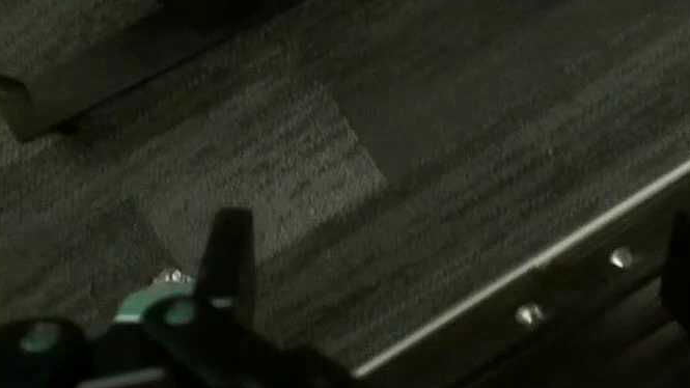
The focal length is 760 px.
lens-to-spot at pixel 147,370 distance (m): 0.111
distance the spot at pixel 147,370 to the spot at pixel 416,187 (m): 1.020
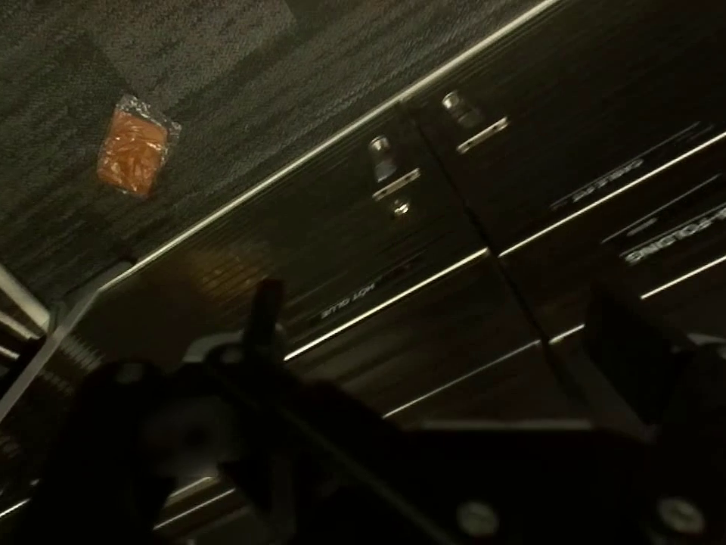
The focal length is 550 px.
lens-to-spot at pixel 653,327 distance (m): 0.132
distance the spot at pixel 662,344 to the spot at pixel 98,82 (m): 1.047
